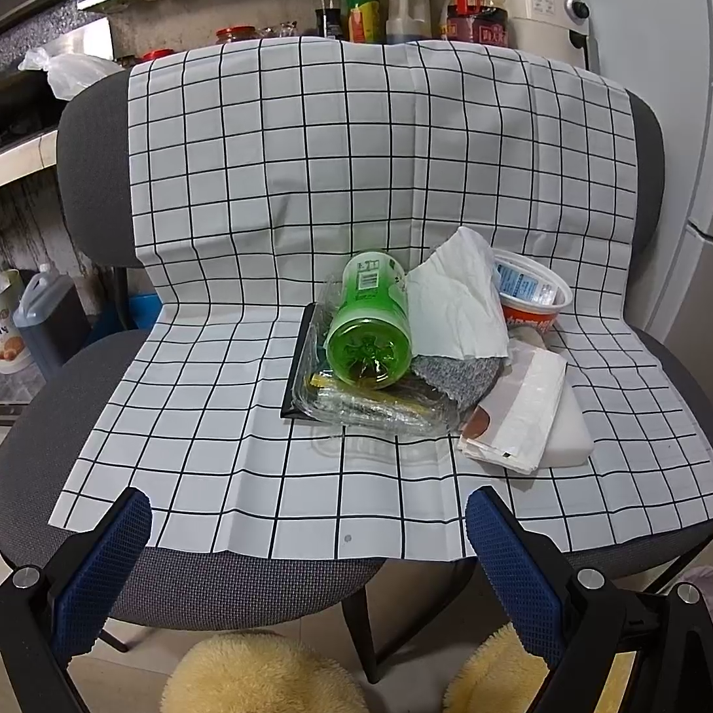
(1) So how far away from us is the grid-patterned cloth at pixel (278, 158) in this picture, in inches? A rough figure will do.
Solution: It's about 16 inches away.
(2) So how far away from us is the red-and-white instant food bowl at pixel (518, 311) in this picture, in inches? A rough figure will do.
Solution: It's about 15 inches away.
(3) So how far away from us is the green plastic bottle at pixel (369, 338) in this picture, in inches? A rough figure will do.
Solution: It's about 12 inches away.
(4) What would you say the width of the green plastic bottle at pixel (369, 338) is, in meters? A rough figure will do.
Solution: I'd put it at 0.06 meters.
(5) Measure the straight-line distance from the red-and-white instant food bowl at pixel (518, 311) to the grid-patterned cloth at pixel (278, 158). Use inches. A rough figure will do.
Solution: I get 12 inches.
